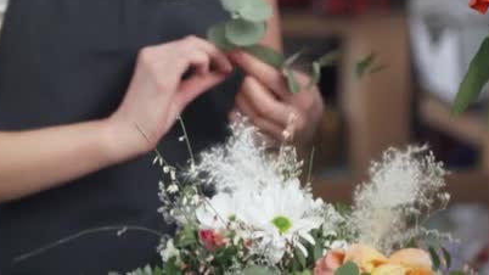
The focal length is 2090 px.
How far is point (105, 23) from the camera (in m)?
1.968
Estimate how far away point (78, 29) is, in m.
1.963
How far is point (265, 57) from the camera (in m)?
1.943
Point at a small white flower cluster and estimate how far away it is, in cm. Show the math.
Location: (399, 198)
Edges: (365, 243), (431, 152)
Size in the image = √((431 − 365)² + (243 − 152)²) = 112 px
True size ≈ 9.0 cm
Distance from the camera = focal length × true size / size in the image = 2090 × 9.0 / 112 = 167.9 cm
